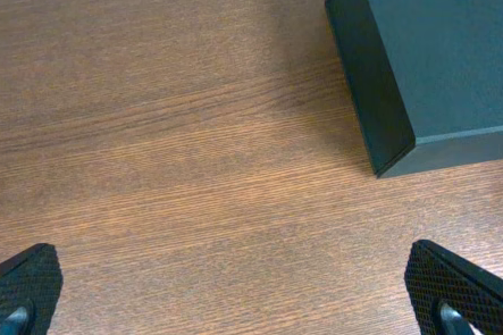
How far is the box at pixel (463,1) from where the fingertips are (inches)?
10.6
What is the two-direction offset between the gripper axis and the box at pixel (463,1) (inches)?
6.5 right and 1.6 up
